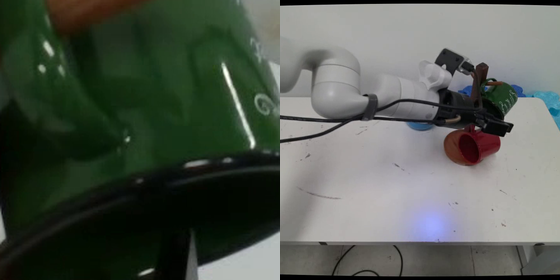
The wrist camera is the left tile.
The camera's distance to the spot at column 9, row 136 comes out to eighteen centimetres.
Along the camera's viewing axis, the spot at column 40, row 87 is fifteen centimetres out.
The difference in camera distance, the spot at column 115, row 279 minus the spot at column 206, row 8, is three centimetres.
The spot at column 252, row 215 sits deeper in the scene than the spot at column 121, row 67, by four centimetres.
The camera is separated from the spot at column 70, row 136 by sixteen centimetres.
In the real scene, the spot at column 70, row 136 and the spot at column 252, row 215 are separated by eight centimetres, point to point.
